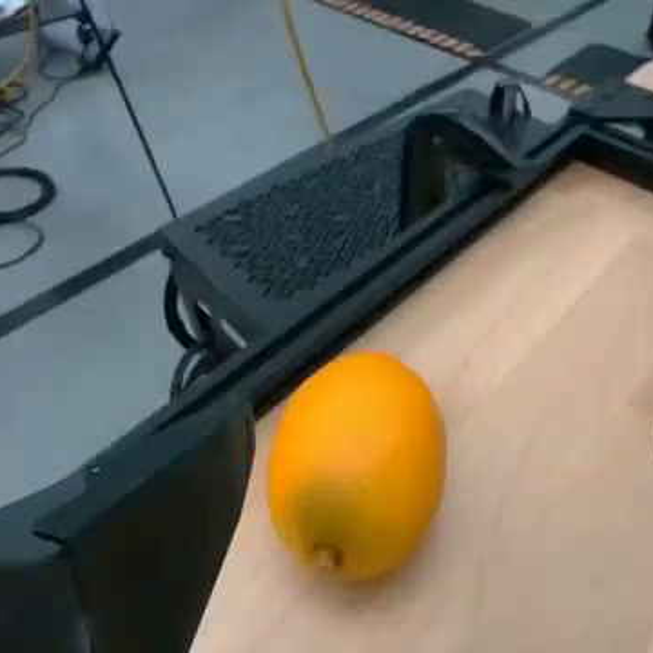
The horizontal offset in the image from the tool tip to the orange is 2.4 centimeters left.
The approach depth from the fingertips to the orange is about 5.6 centimeters.
